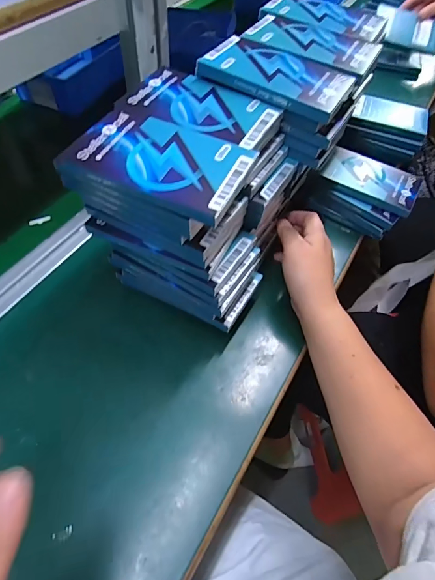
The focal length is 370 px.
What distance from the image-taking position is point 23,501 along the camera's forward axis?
0.556ft

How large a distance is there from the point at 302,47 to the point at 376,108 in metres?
0.271

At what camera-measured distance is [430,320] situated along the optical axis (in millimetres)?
376

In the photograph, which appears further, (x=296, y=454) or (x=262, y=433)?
(x=296, y=454)

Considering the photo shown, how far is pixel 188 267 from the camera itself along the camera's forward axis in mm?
337

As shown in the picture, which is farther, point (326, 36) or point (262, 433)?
point (326, 36)

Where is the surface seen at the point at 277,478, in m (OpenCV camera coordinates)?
(0.162, 0.506, 1.002)

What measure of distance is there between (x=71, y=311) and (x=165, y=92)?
24.8cm

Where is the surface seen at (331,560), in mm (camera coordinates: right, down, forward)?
(149, 352, 486)

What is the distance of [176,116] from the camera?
32.4 centimetres

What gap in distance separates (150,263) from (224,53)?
21.0cm

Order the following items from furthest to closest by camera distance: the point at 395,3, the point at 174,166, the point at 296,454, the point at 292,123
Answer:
1. the point at 296,454
2. the point at 395,3
3. the point at 292,123
4. the point at 174,166

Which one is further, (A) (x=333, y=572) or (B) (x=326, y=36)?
(A) (x=333, y=572)

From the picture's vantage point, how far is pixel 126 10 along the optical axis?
0.392m

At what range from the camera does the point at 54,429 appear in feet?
1.136

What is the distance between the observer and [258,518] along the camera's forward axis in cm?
48.5

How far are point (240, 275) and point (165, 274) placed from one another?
7.3 centimetres

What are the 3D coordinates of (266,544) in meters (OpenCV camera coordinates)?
(0.059, 0.307, 0.450)

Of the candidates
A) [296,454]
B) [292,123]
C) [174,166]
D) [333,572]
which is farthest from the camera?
[296,454]

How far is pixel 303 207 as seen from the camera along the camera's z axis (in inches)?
20.52

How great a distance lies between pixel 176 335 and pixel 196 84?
0.812 feet

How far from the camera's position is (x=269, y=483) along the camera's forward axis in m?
0.957

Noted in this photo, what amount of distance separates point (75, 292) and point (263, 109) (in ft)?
0.912
